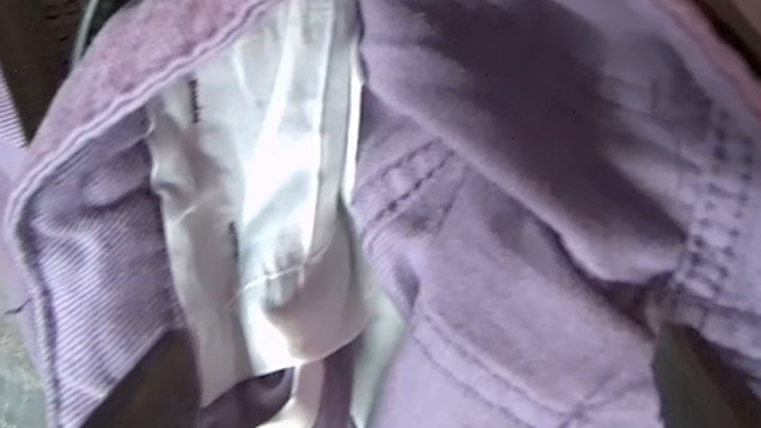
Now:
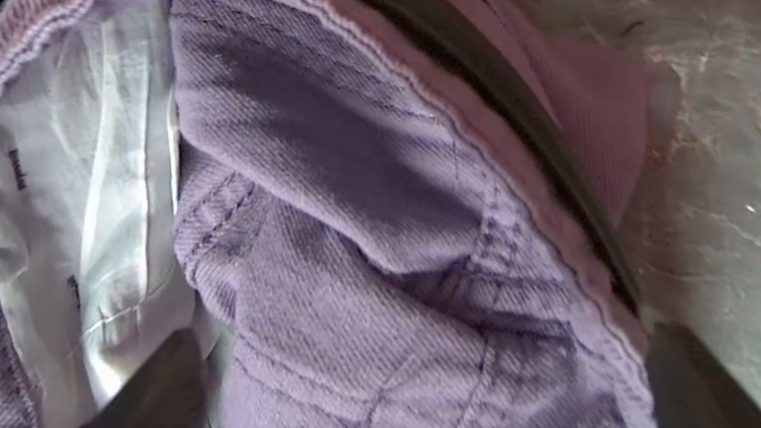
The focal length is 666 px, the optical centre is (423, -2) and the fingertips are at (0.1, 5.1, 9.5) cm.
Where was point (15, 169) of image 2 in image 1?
[192, 101]
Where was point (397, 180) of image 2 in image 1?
[601, 177]
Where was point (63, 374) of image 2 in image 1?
[220, 326]
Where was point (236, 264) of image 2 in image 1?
[423, 239]
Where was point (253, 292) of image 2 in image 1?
[444, 272]
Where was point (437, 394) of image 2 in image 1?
[640, 421]
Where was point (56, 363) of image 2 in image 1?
[215, 313]
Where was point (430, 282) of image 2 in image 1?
[631, 295]
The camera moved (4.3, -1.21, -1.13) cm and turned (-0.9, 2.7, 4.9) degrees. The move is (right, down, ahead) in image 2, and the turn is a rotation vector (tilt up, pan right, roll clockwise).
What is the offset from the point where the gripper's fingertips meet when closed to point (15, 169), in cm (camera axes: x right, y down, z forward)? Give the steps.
Match in image 1: (192, 101)
Lens distortion: small
Corrected for the turn = (192, 101) rotated by (0.9, -2.7, -4.9) degrees = (166, 113)
Disparity in x = 166 − 15 = 151 px
Pixels from centre = 166 − 423 = -257 px
Depth = (focal length × move right − pixels from centre × move ahead) / disparity = (666 × 4.3 − (-257) × (-1.13)) / 151 = (2863.8 − 290.41) / 151 = 2573.39 / 151 = 17.0 cm
Right of the camera ≈ -10.4 cm
Down from the camera ≈ 4.1 cm
From the fingertips = (right, down, depth) − fingertips = (-10.4, 4.1, 17.0) − (0.1, 5.1, 9.5) = (-10.5, -1.0, 7.5) cm
Between the fingers? no
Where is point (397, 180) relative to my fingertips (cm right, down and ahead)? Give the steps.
Match in image 1: (601, 177)
Lens distortion: small
Corrected for the turn = (601, 177) rotated by (0.9, -2.7, -4.9) degrees = (581, 150)
Disparity in x = 581 − 397 = 184 px
Pixels from centre = 581 − 423 = 158 px
Depth = (focal length × move right − pixels from centre × move ahead) / disparity = (666 × 4.3 − 158 × (-1.13)) / 184 = (2863.8 − (-178.54)) / 184 = 3042.34 / 184 = 16.5 cm
Right of the camera ≈ -0.7 cm
Down from the camera ≈ 4.2 cm
From the fingertips = (right, down, depth) − fingertips = (-0.7, 4.2, 16.5) − (0.1, 5.1, 9.5) = (-0.8, -0.9, 7.0) cm
Between the fingers? no
